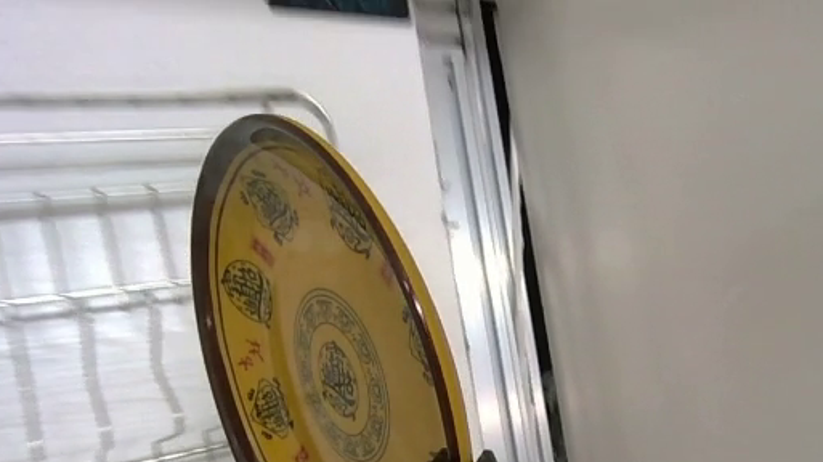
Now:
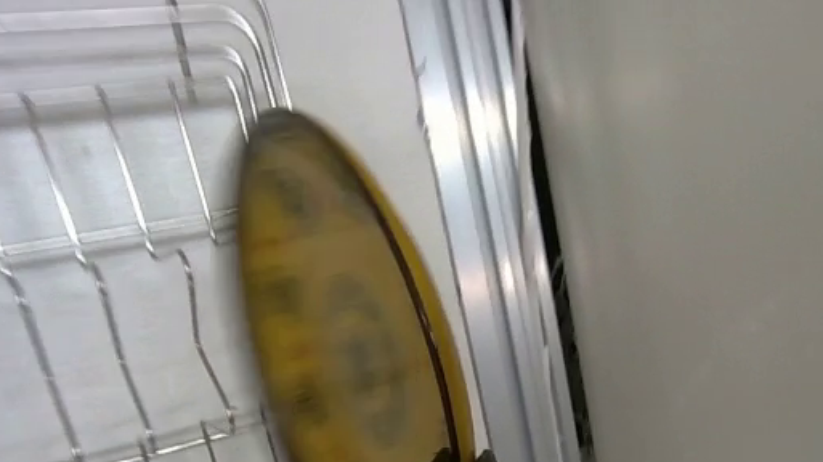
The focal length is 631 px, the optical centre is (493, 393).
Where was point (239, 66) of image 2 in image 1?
hidden
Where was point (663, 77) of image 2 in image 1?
[619, 196]
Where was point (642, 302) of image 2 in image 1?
[609, 360]
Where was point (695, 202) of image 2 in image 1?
[644, 278]
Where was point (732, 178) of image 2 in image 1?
[667, 257]
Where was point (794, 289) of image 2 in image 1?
[712, 327]
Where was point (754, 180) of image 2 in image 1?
[681, 256]
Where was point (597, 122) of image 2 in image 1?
[574, 232]
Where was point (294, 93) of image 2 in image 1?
hidden
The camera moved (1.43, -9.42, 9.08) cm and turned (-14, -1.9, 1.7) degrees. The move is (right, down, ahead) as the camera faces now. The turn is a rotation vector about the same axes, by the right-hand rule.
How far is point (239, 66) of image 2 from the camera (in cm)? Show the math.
Match in image 1: hidden, so can't triangulate
Depth by eye ≈ 32.6 cm
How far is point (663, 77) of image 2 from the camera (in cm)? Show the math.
Match in image 1: (619, 196)
Lens distortion: small
Corrected for the turn = (619, 196) rotated by (14, 1.9, -1.7) degrees = (648, 2)
Disparity in y = 2 - 77 = -75 px
Pixels from centre = 2 - 393 = -391 px
Depth = (focal length * move down - pixels from centre * move ahead) / disparity = (631 * (-9.42) - (-391) * 9.08) / (-75) = (-5944.02 - (-3550.28)) / (-75) = -2393.74 / (-75) = 31.9 cm
